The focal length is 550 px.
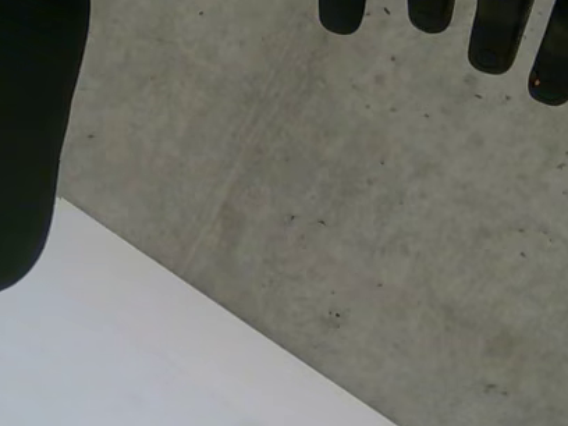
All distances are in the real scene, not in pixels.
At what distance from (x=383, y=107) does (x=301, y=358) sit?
331 millimetres

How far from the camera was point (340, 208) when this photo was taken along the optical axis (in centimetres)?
67.4

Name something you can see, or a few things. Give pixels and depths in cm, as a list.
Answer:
- wall (468, 255): 62.8 cm

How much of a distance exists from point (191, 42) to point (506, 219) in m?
0.450

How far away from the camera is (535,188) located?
60.0 cm

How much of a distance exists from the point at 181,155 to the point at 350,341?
32.7 centimetres

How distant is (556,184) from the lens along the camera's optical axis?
59.2 cm

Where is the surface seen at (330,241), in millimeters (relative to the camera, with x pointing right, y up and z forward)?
(59, -36, 681)

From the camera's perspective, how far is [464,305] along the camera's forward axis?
63.4cm

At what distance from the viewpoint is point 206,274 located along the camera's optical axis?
2.427 feet

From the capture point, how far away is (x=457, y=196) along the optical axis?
2.060ft

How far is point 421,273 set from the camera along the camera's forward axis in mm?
648

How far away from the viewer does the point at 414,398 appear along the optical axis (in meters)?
0.663

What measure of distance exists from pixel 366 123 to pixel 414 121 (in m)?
0.056

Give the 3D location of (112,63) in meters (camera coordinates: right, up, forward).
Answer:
(-0.231, 0.202, 0.760)
